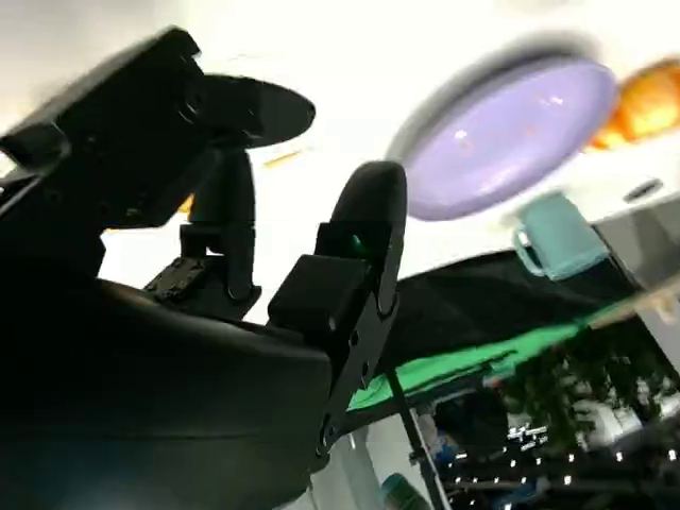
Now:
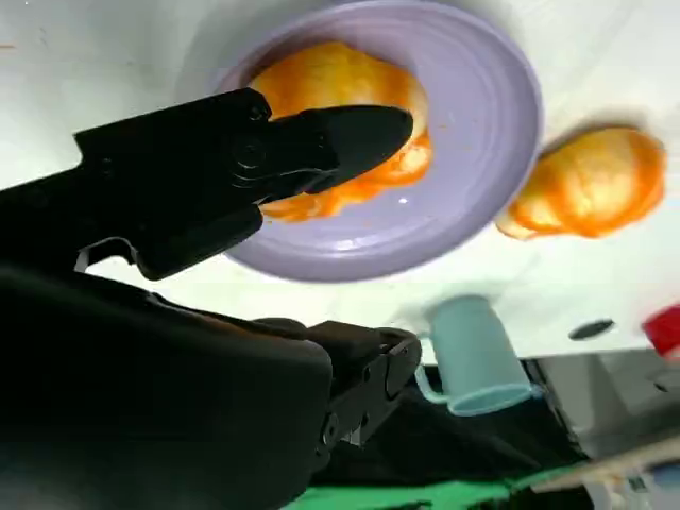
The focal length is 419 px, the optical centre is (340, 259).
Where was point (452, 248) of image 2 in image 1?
[547, 173]
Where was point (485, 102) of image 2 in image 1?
[574, 87]
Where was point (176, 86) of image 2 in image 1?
[391, 133]
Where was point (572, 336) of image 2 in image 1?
[626, 198]
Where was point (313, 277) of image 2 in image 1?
[454, 214]
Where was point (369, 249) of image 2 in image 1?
[487, 186]
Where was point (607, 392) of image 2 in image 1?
[652, 228]
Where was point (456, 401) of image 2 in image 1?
[553, 271]
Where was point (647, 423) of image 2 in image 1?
out of view
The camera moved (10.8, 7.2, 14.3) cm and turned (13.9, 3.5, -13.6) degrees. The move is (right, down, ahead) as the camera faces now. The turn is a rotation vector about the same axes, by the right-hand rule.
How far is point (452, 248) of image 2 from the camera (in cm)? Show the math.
In image 1: (547, 173)
Lens distortion: small
With the camera's turn undone = (547, 173) rotated by (-13.9, -3.5, 13.6) degrees = (517, 322)
Disparity in y = 322 - 248 = 74 px
Pixels from centre = 322 - 259 = 63 px
Depth = (focal length * move down - pixels from centre * move ahead) / disparity = (419 * 7.2 - 63 * 14.3) / 74 = (3016.8 - 900.9) / 74 = 2115.9 / 74 = 28.6 cm
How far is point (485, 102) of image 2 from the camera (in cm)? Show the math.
In image 1: (574, 87)
Lens distortion: small
With the camera's turn undone = (574, 87) rotated by (-13.9, -3.5, 13.6) degrees = (550, 250)
Disparity in y = 250 - 102 = 148 px
Pixels from centre = 250 - 259 = -9 px
Depth = (focal length * move down - pixels from centre * move ahead) / disparity = (419 * 7.2 - (-9) * 14.3) / 148 = (3016.8 - (-128.7)) / 148 = 3145.5 / 148 = 21.3 cm
